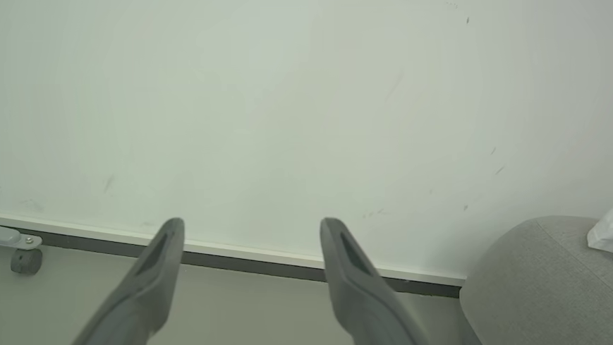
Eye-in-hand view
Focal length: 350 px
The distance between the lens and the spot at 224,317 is 671 mm.
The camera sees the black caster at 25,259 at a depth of 591 mm.
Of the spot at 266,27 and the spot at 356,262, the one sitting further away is the spot at 266,27.
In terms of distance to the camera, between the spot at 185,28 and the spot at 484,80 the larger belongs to the spot at 484,80.
